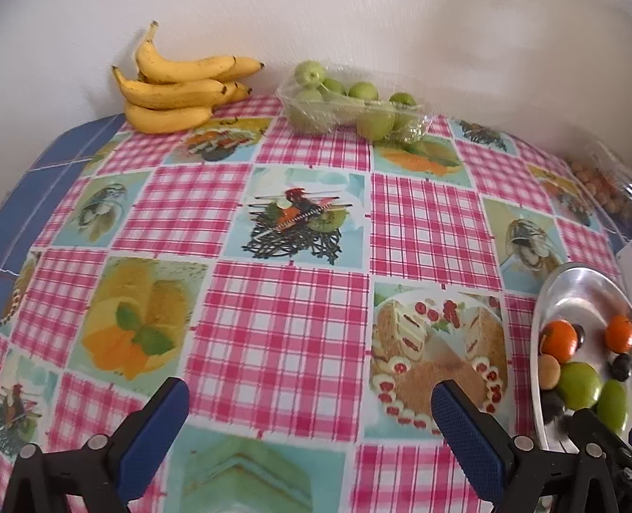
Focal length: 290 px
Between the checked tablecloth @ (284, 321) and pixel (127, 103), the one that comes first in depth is the checked tablecloth @ (284, 321).
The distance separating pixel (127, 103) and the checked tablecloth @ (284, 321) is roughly 44 cm.
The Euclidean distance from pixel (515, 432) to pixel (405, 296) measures 14 cm.
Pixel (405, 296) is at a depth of 22 cm.
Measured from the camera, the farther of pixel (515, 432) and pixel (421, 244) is pixel (421, 244).
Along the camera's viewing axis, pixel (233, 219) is 26 cm out.
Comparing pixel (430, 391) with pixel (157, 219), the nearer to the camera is pixel (430, 391).
